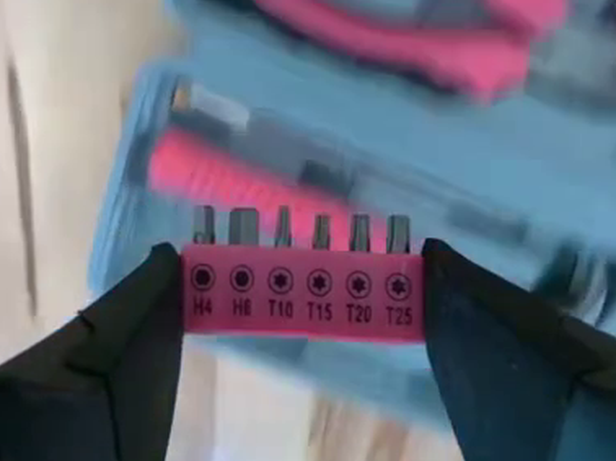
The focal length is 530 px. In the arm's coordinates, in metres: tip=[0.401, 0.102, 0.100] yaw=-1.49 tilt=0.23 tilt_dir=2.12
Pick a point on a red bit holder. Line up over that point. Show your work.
Red bit holder: pixel (302, 290)
Going straight down, the gripper lands at: (304, 283)
Error right in the picture ≈ 0.000 m
Error up in the picture ≈ 0.001 m
Picture right, in the arm's axes = (cos(yaw), sin(yaw)) = (cos(-1.49), sin(-1.49)) = (0.081, -0.997)
Picture up, in the arm's axes = (-sin(yaw), cos(yaw)) = (0.997, 0.081)
Move = error right × picture right + error up × picture up = 0.000 × (0.081, -0.997) + 0.001 × (0.997, 0.081) = (0.001, 0.000) m
Goal = tip + move = (0.401, 0.102) + (0.001, 0.000) = (0.402, 0.102) m
Length of the move = √(0.001² + 0.000²) = 0.001 m
Already lined up (within 0.02 m)? 0.001 < 0.02, so yes
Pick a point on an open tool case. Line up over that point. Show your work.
Open tool case: pixel (388, 144)
Going straight down, the gripper lands at: (304, 283)
Error right in the picture ≈ 0.021 m
Error up in the picture ≈ -0.007 m (measured in the arm's xy plane; from this camera angle, the point appears above the landing spot)
Picture right, in the arm's axes = (cos(yaw), sin(yaw)) = (cos(-1.49), sin(-1.49)) = (0.081, -0.997)
Picture up, in the arm's axes = (-sin(yaw), cos(yaw)) = (0.997, 0.081)
Move = error right × picture right + error up × picture up = 0.021 × (0.081, -0.997) + (-0.007) × (0.997, 0.081) = (-0.005, -0.022) m
Goal = tip + move = (0.401, 0.102) + (-0.005, -0.022) = (0.396, 0.080) m
Length of the move = √((-0.005)² + (-0.022)²) = 0.023 m
Already lined up (within 0.02 m)? 0.023 ≥ 0.02, so no
